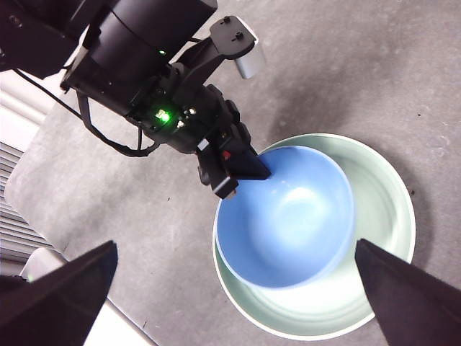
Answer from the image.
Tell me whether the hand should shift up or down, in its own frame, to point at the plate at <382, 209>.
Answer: down
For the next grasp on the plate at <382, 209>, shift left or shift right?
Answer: right
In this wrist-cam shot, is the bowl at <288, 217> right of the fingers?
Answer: Yes.
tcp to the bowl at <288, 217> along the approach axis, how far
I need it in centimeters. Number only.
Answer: 20.0
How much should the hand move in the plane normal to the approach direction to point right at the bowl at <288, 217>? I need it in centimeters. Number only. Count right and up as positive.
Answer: 5.5, -9.8
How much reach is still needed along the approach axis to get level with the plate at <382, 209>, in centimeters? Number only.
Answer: 17.0
